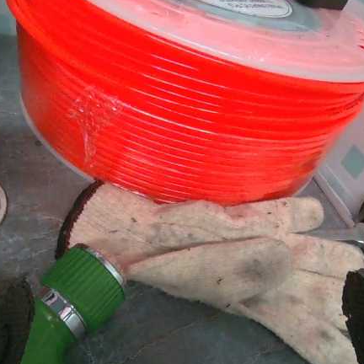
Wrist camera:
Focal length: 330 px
Operator: Of the two, the point at <302, 155> and the worn glove at pixel <245, 248>, which one is farther back?
Robot: point at <302, 155>
Operator: Of the two, the point at <173, 302> and the point at <151, 190>, which one is farther back?
Robot: point at <151, 190>
Operator: Of the two, the point at <169, 212> and the point at <309, 203>, which one is farther back?
Robot: point at <309, 203>
Operator: Of the two, the point at <275, 270> and the point at <288, 234>, which one is farther back?
Robot: point at <288, 234>
